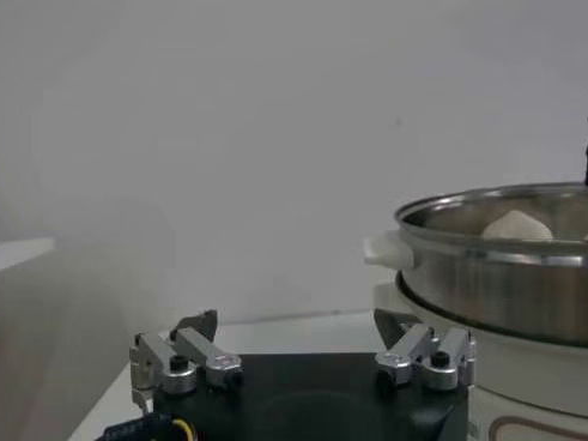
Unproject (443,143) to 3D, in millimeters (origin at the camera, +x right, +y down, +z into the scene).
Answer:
(251, -130, 673)

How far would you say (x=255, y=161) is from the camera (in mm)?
681

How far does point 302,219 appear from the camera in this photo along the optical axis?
2.289ft

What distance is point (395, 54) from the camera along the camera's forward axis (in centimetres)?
64.9

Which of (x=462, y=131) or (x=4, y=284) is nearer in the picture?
(x=462, y=131)

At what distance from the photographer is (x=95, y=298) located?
0.728 metres

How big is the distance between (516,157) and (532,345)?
0.487 m

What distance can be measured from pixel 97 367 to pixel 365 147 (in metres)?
0.659

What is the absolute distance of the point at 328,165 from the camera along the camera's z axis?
681 mm

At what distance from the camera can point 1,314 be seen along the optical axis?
0.734 metres

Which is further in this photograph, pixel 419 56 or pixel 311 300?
pixel 311 300

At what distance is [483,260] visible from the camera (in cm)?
29.6

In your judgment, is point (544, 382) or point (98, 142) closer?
point (544, 382)

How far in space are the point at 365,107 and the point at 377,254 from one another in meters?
0.361

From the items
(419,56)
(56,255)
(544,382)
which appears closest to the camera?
(544,382)

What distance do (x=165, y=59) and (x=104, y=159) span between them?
206 mm

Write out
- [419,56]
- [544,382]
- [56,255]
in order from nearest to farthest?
[544,382], [419,56], [56,255]

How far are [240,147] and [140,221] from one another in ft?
0.738

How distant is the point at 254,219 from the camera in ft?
2.292

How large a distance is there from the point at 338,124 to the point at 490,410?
0.479 metres

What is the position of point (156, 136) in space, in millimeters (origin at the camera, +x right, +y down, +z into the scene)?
(-241, -147, 676)

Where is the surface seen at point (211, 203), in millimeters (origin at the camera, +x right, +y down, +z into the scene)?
(-148, -31, 694)

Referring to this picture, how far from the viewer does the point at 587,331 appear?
263 millimetres
